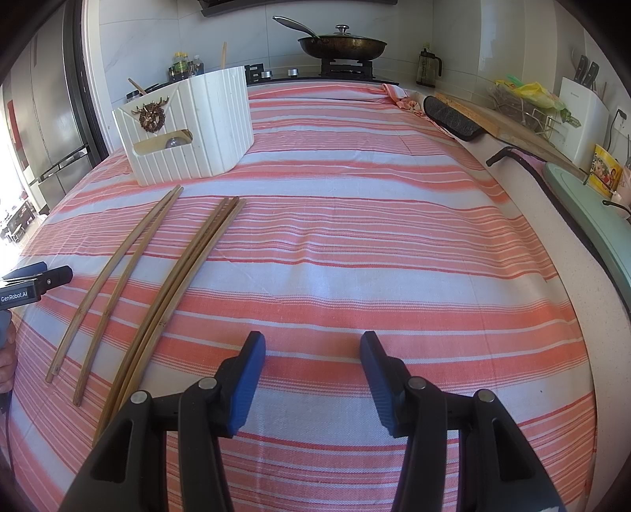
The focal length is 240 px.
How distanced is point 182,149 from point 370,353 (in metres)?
0.27

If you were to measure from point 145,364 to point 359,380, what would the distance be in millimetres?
122

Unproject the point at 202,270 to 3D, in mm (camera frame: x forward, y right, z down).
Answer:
(159, -77, -1)

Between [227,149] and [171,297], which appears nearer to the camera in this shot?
[171,297]

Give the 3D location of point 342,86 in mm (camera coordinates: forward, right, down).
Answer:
(479, 79, -473)

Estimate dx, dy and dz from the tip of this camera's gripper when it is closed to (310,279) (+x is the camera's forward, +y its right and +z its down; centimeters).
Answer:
(2.2, -0.1, -3.2)

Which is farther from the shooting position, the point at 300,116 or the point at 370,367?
the point at 300,116

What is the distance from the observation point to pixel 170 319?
0.439ft

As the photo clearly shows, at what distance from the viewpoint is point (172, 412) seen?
62 millimetres

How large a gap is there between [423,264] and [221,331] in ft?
0.45

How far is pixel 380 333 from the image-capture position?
4.94 inches

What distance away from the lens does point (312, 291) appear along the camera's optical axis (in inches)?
5.71

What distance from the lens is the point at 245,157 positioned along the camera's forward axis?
0.28 meters

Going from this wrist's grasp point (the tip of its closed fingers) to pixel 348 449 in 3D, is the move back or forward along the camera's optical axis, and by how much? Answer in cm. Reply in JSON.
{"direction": "back", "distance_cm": 4.2}

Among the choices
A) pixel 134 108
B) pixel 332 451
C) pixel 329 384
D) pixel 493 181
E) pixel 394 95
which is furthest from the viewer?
pixel 394 95

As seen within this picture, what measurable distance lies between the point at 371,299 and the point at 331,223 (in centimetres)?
7.3

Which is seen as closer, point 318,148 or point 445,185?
point 445,185

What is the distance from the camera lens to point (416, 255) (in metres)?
0.16

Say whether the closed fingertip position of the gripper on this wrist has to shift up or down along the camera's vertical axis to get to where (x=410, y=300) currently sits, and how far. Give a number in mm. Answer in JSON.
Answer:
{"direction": "up", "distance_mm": 19}

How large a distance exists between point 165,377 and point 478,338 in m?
0.18

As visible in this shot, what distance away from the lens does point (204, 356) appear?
11.9 cm

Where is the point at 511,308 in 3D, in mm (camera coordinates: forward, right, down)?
(125, 140, 25)

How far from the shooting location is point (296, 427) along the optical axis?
0.313 feet

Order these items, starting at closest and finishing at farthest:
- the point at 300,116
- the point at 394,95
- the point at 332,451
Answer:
the point at 332,451 < the point at 300,116 < the point at 394,95

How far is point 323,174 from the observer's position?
0.23 metres

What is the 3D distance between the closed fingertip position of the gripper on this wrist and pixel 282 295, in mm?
33

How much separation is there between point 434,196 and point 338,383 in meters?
0.19
